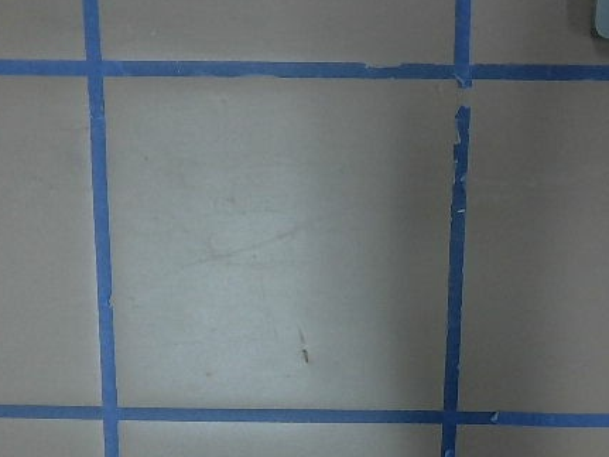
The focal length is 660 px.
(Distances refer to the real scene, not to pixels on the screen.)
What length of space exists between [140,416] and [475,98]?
12.63 inches

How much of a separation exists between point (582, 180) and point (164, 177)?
0.280m

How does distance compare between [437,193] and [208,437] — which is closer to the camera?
[437,193]

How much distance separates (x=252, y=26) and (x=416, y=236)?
175 millimetres

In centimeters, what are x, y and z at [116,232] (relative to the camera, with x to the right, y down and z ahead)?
(-12.7, 0.3, 45.5)

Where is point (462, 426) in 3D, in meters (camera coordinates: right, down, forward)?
(0.113, 0.141, 0.459)

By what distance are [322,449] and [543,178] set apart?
244mm

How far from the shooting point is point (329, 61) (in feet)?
1.406

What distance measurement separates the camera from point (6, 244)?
1.512 feet

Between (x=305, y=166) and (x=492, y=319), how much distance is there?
166mm

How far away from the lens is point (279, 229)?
0.447 m

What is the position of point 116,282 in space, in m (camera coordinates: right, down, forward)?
(-0.129, 0.037, 0.460)

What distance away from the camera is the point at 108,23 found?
435 mm

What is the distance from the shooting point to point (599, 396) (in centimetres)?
44.8

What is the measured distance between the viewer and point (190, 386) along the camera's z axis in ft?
1.536

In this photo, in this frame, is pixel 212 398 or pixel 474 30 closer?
pixel 474 30

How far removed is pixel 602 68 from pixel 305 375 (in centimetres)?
28.6

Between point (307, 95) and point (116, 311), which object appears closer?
point (307, 95)

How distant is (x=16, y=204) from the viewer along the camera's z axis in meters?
0.456

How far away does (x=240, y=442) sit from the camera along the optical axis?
0.471m

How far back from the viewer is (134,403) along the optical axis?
0.473m
